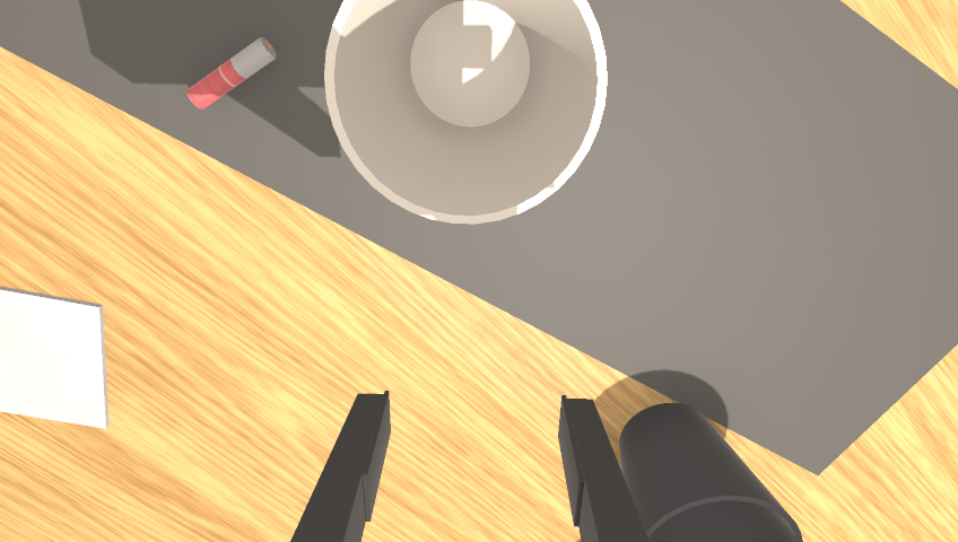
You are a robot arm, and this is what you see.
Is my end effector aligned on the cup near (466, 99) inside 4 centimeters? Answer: No
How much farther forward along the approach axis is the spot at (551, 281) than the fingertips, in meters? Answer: 0.157 meters
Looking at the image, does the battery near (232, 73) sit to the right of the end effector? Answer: No
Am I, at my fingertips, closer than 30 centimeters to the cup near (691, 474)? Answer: Yes
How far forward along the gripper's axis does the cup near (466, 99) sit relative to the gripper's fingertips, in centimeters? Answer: 15.1 centimeters
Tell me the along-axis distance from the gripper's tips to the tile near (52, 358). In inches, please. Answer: 6.0 inches
